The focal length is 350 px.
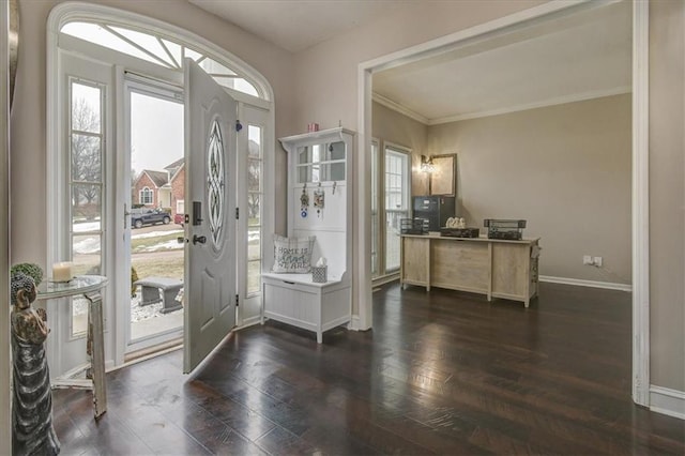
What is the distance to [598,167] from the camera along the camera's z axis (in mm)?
5168

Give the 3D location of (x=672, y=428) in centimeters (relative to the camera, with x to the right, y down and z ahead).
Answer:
(171, 104, 181)

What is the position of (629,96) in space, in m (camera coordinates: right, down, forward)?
(4.09, -1.86, 4.97)

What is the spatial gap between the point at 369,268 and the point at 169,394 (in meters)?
1.89

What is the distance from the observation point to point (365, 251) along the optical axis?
3.30 meters

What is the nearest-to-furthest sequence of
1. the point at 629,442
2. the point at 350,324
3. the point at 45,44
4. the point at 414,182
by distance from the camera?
1. the point at 629,442
2. the point at 45,44
3. the point at 350,324
4. the point at 414,182

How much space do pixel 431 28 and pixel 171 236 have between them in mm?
2939

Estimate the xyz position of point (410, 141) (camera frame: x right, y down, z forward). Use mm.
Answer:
(1223, -1550, 6289)

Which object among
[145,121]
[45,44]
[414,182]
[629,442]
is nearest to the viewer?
[629,442]

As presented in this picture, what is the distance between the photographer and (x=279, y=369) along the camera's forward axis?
8.07ft

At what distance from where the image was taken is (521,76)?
15.0ft

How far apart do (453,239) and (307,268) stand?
2342mm

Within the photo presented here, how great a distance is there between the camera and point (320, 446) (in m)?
1.66

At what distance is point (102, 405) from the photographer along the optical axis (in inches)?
75.3

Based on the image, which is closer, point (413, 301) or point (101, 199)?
point (101, 199)

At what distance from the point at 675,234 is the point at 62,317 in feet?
12.1

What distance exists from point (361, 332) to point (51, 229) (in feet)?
8.05

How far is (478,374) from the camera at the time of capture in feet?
7.95

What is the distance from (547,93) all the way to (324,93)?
12.2ft

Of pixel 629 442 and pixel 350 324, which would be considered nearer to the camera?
pixel 629 442

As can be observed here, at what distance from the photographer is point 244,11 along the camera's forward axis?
2.97m

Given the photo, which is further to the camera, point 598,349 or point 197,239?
point 598,349

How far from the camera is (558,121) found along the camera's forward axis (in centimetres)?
546
